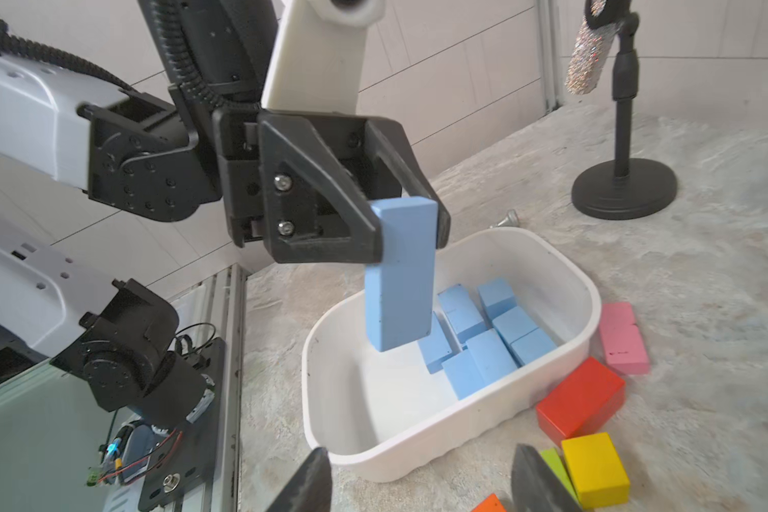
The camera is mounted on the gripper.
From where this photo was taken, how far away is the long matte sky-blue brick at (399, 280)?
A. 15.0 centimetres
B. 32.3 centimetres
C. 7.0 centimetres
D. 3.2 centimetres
A. 15.0 centimetres
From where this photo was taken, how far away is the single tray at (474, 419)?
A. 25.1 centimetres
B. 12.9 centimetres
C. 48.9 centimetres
A. 25.1 centimetres
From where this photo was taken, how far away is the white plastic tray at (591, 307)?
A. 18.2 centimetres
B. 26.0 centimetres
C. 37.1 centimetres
B. 26.0 centimetres
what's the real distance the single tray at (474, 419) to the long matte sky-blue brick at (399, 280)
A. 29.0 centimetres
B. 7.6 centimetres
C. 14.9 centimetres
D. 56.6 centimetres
C. 14.9 centimetres
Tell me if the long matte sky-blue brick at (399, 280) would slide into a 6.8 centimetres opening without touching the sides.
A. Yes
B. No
A. Yes
